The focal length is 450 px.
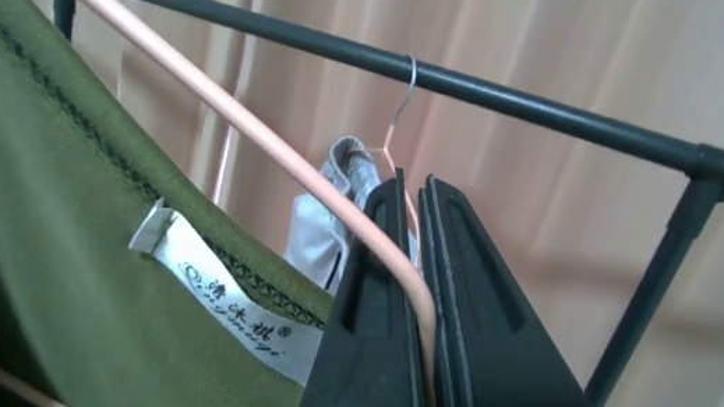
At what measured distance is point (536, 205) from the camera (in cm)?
56.5

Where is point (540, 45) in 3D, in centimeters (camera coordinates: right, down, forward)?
(21.3, -18.9, 53.5)

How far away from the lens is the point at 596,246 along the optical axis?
1.817 ft

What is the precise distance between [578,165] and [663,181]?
0.098 meters

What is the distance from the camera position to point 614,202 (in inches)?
20.95

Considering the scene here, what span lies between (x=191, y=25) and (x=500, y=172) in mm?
463

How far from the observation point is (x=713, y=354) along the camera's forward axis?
550 mm

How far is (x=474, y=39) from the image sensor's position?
21.33 inches

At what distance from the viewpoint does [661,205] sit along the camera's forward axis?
52.2 centimetres

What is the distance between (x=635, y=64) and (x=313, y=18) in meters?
0.385

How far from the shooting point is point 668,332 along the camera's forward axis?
55.9 centimetres

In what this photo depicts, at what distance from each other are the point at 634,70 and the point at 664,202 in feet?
0.526

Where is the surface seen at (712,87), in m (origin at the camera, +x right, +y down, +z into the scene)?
(0.383, -0.128, 0.479)

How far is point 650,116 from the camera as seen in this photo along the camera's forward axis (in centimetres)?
49.7

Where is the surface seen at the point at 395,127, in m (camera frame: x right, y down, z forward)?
(0.045, -0.102, 0.613)

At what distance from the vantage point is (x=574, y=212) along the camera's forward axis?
54.8cm

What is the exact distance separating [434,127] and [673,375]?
45.5 centimetres

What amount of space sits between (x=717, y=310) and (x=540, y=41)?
0.396 metres
